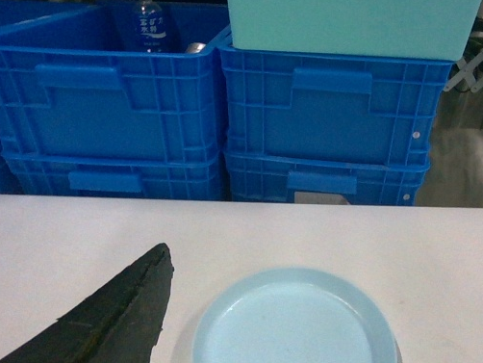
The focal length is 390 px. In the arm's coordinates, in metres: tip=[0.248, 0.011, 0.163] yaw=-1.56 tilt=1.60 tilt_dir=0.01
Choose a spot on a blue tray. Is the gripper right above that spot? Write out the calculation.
Blue tray: at (294, 338)
Where the gripper would land: below the picture
Error right in the picture ≈ -0.002 m
Error up in the picture ≈ 0.172 m
Picture right, in the arm's axes = (cos(yaw), sin(yaw)) = (cos(-1.56), sin(-1.56)) = (0.011, -1.000)
Picture up, in the arm's axes = (-sin(yaw), cos(yaw)) = (1.000, 0.011)
Move = error right * picture right + error up * picture up = -0.002 * (0.011, -1.000) + 0.172 * (1.000, 0.011) = (0.172, 0.004) m
Target = tip + move = (0.248, 0.011) + (0.172, 0.004) = (0.420, 0.015) m
Length of the move = sqrt(0.172^2 + 0.004^2) = 0.172 m
Lined up (within 0.02 m)? 0.172 >= 0.02, so no
